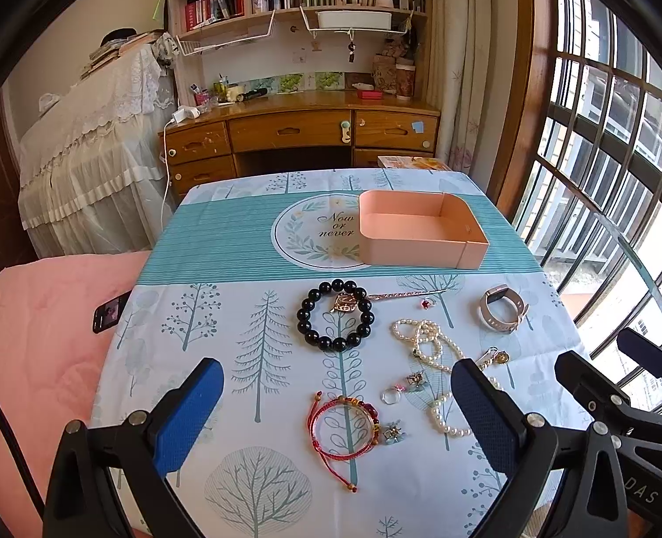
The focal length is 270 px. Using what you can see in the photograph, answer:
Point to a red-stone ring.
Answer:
(427, 302)

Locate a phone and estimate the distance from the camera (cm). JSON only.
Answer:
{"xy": [110, 313], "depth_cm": 47.8}

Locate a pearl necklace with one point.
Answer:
(437, 352)

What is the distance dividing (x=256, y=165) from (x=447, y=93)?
904mm

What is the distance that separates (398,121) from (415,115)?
7.4 centimetres

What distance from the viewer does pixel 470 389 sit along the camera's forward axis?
0.09 metres

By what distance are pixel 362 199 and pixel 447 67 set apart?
2.656 ft

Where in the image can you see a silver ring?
(391, 397)

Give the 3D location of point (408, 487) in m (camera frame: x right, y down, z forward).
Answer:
(0.068, 0.189, 0.172)

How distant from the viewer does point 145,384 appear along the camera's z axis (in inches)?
9.52

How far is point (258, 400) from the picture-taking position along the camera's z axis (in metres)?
0.24

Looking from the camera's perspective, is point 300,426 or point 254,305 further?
point 254,305

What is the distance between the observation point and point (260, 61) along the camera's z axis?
3.711 feet

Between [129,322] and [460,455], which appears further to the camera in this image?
[129,322]

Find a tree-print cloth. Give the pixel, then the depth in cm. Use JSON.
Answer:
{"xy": [257, 338], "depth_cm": 28.9}

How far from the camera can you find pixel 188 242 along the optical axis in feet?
1.39

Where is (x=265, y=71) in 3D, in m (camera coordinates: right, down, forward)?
(-0.364, -1.100, 1.179)

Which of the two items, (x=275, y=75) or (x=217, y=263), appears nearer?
(x=217, y=263)

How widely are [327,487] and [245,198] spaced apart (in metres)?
0.50

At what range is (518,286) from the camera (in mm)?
329

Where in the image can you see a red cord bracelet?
(340, 420)

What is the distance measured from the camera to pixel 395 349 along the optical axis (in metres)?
0.27

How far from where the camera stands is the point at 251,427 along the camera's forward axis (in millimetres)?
217
